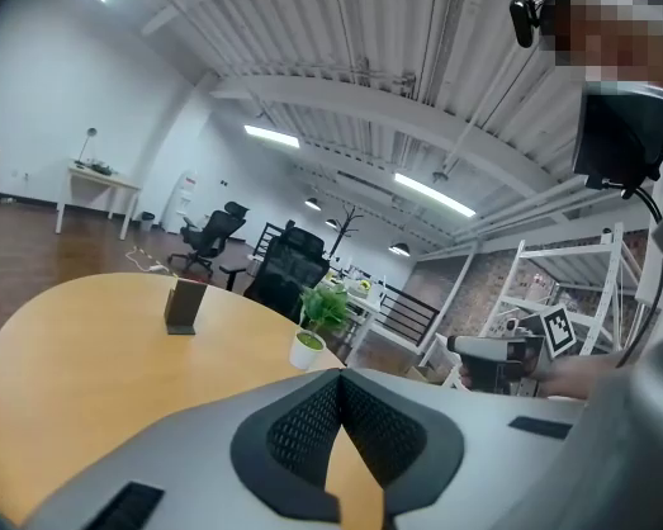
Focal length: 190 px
[request] Checking: how far is the surface at (x=301, y=176) from the surface at (x=468, y=249)? Tell me briefly.
[reply] 5.05 m or so.
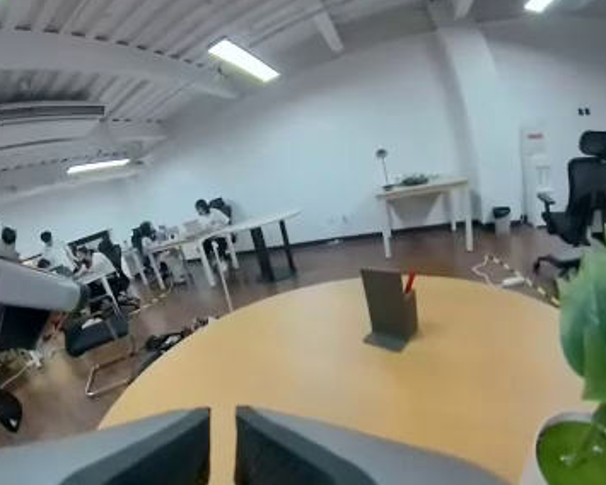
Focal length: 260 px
[request] Checking: how far is the surface at (x=311, y=123) from the surface at (x=251, y=105)? Tell me briefly.
[reply] 1.02 m or so.
